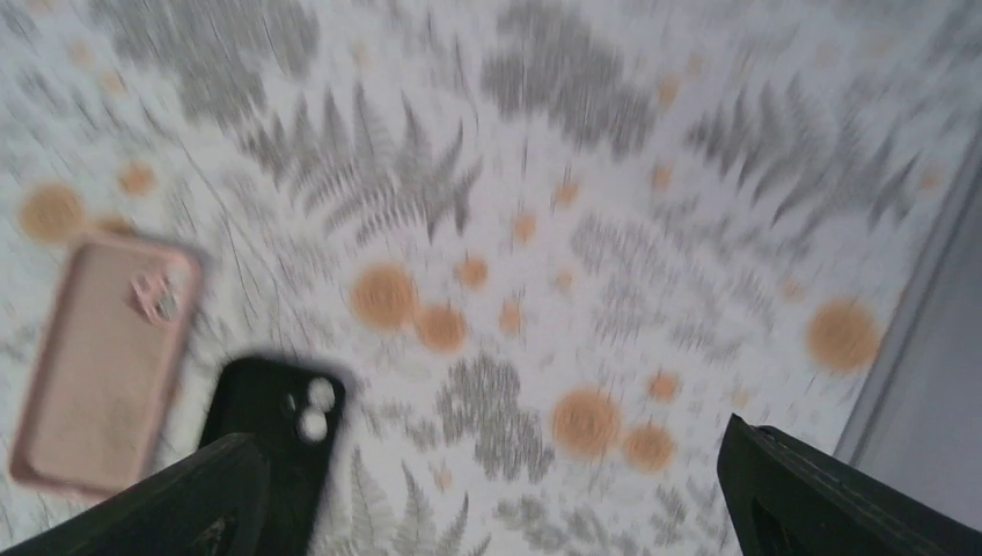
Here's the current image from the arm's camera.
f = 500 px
Question: how far do I still have to push forward to be even with the pink silicone case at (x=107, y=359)
Roughly is fine.
Answer: Roughly 17 centimeters

Question: My fingers vs the dark phone: how far apart, left to right? Roughly is fine.
Answer: Left by 15 centimeters

Question: Camera view: the pink silicone case left or right of the gripper?
Answer: Left

Question: Ignoring left-right and up-down, how far ahead of the fingers along the gripper's pointing direction is the dark phone? Roughly is fine.
Answer: Roughly 17 centimeters

